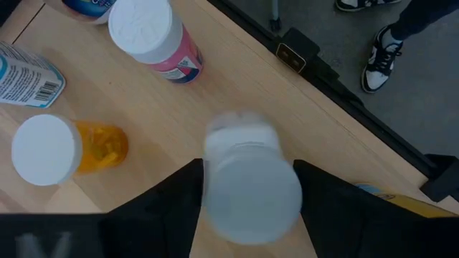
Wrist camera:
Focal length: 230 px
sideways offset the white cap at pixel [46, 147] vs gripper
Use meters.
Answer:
0.126 m left
